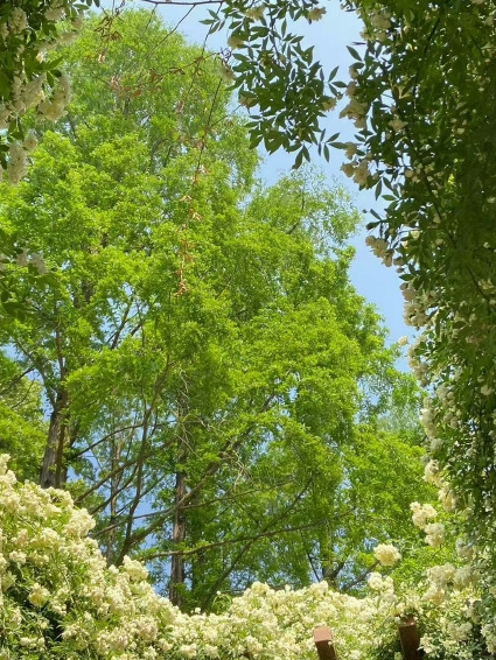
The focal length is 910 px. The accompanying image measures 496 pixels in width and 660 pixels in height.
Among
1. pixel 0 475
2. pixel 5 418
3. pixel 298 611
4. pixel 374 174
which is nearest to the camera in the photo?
pixel 374 174

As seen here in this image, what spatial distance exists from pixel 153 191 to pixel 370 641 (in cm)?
572

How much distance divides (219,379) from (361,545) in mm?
2202

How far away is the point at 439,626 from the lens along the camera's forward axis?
3979mm

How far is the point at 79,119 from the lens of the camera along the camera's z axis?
1084 centimetres

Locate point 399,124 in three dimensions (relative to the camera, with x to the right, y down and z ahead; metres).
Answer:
(0.34, -0.46, 2.02)

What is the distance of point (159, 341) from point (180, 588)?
256 cm

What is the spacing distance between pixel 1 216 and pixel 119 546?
3.33 metres

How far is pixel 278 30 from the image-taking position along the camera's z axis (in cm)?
214

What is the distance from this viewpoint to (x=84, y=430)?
8.64 metres

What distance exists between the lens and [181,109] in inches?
128

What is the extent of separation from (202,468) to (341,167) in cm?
662

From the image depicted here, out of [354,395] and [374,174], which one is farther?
[354,395]

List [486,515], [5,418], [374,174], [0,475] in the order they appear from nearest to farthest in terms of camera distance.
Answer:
[374,174]
[486,515]
[0,475]
[5,418]

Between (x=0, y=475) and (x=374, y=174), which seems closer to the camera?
(x=374, y=174)

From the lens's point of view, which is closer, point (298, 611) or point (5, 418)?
point (298, 611)

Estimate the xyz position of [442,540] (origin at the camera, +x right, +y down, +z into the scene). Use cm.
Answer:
(70, 76, 332)

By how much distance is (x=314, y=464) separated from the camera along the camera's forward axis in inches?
324

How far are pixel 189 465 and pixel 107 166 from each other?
3.10 metres

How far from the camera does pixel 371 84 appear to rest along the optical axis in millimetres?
2058

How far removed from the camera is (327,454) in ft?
27.3

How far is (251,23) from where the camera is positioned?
7.01ft

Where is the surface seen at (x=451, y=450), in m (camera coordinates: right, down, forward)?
(0.55, 0.32, 2.48)
